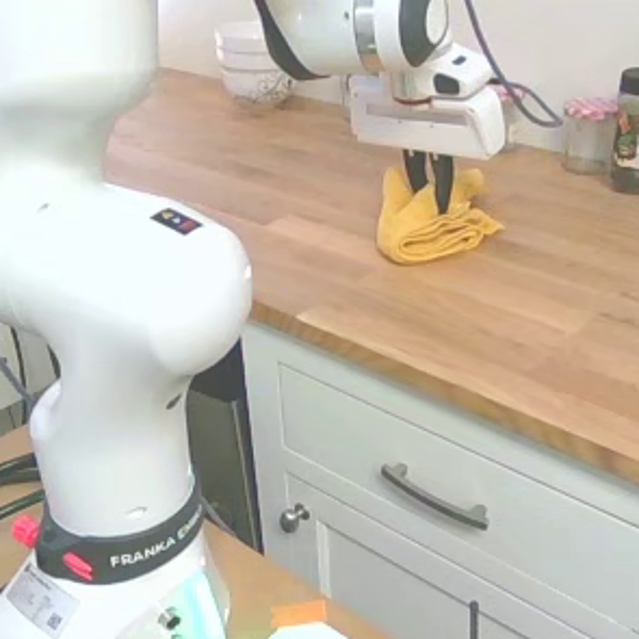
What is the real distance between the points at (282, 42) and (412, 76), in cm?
15.5
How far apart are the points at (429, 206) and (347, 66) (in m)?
0.26
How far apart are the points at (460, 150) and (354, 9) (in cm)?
22.2
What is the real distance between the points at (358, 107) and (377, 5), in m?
0.23
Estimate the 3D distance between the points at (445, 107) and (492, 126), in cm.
5.7
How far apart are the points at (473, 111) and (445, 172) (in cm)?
11.0
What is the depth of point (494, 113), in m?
0.94
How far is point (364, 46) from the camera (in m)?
0.83
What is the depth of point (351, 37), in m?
0.83
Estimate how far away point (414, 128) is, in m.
1.00
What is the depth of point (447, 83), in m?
0.92
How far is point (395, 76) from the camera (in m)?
0.94
